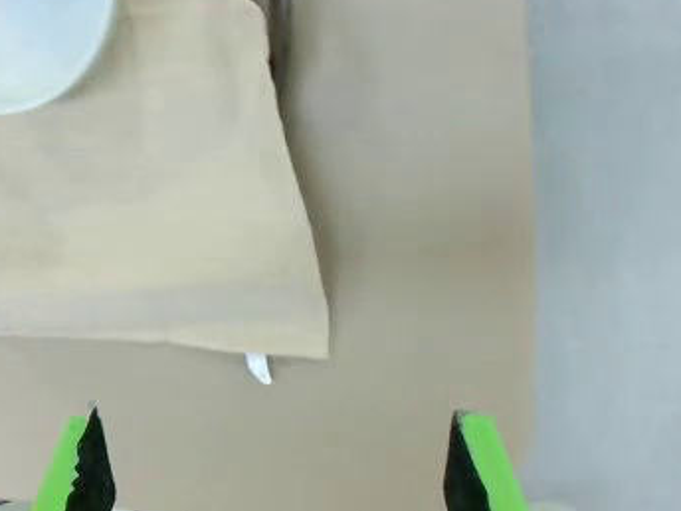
Q1. Is point (220, 20) less than 200 mm out from the lens? True or false?
A1. false

Q2. What is the distance between the camera and the mat seen at (22, 206), in mm? Tell me briefly.
A2. 373 mm or so.

Q3. Give me the difference in range between point (648, 260) and point (478, 246), the first being farther. Use mm. Tell me briefly.
A3. Just about 933 mm.

Q4. does point (466, 363) sit further than 900 mm away from the lens
True or false?
A4. false

Q5. How far apart are point (478, 246) and the mat seen at (22, 206) in real space, point to point, in mm? Answer in a sentence.
A5. I get 250 mm.

